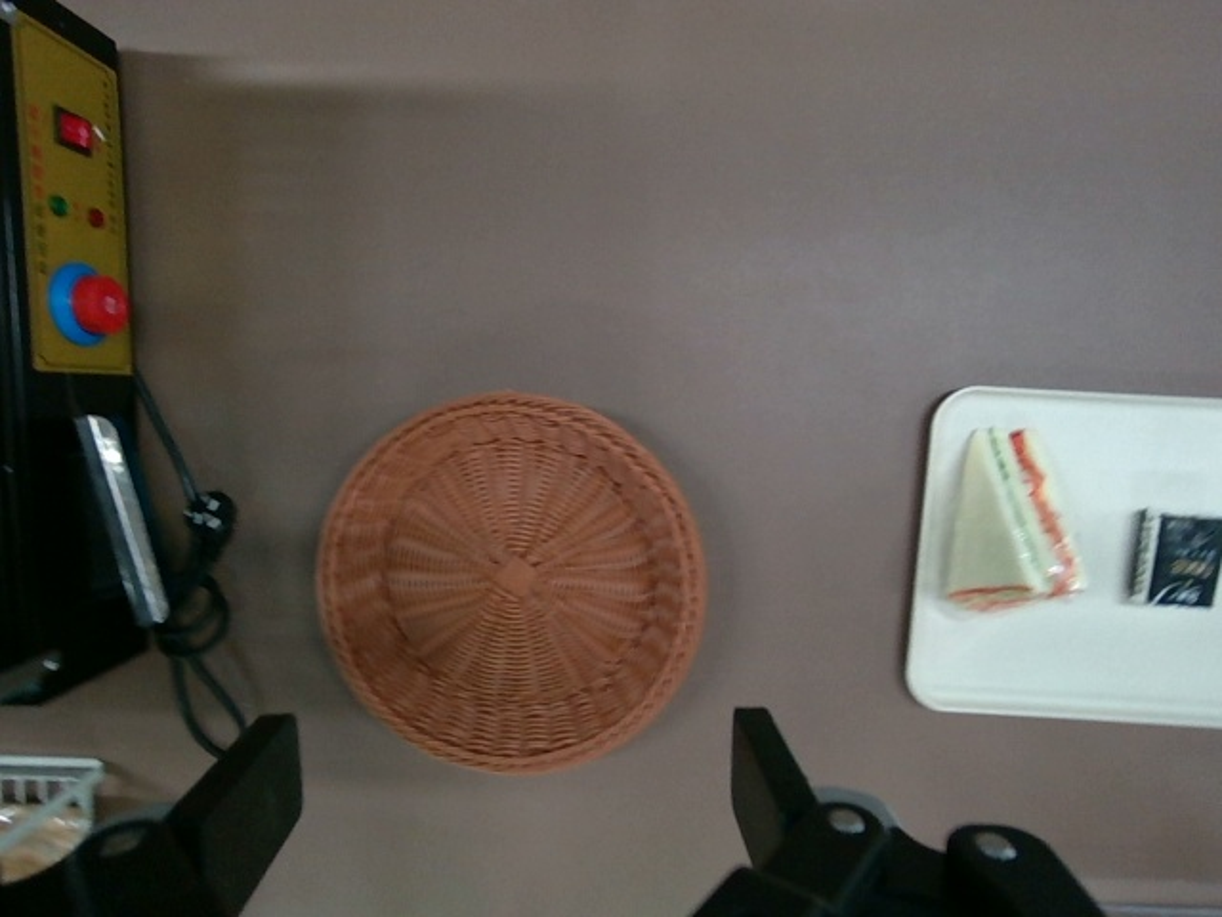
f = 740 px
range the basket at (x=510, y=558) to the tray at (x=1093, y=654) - 49 centimeters.
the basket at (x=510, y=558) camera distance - 60 centimeters.
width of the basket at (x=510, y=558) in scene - 29 centimeters.
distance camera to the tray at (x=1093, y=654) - 61 centimeters.
